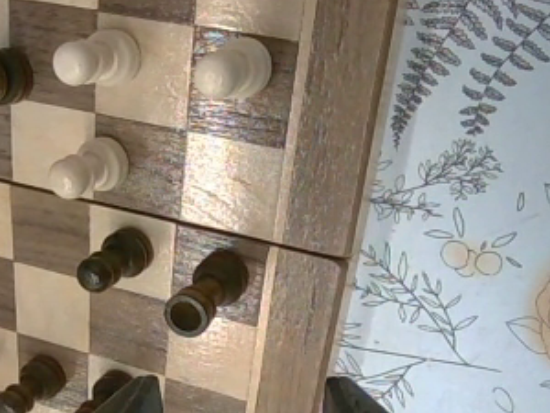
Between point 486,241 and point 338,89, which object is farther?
point 486,241

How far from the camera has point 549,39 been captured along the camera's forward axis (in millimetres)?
208

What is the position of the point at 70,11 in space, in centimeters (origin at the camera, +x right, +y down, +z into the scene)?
(-6.1, -5.7, 22.0)

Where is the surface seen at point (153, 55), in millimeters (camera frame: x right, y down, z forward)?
(-36, -43, 216)

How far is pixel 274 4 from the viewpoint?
202 mm

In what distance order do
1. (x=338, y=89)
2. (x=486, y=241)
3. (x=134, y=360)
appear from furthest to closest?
(x=134, y=360), (x=486, y=241), (x=338, y=89)

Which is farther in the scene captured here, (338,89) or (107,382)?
(107,382)

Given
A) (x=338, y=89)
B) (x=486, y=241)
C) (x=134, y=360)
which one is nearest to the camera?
(x=338, y=89)

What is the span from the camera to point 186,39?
0.694 feet

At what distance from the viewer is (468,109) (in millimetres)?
219

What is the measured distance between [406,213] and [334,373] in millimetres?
65

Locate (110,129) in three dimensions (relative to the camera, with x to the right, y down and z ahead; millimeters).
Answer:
(-51, -23, 226)

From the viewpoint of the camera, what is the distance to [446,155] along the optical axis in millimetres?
225

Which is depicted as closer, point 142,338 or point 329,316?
point 329,316

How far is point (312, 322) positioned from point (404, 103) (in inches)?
2.83

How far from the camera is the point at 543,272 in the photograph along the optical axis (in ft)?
0.740

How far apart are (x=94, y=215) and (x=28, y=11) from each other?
0.213ft

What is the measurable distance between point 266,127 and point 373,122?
30 millimetres

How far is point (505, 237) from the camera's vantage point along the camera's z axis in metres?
0.226

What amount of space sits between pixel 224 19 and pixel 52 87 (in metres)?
0.061

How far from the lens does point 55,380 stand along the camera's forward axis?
0.847ft

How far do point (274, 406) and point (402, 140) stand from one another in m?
0.096

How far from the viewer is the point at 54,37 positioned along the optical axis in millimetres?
223
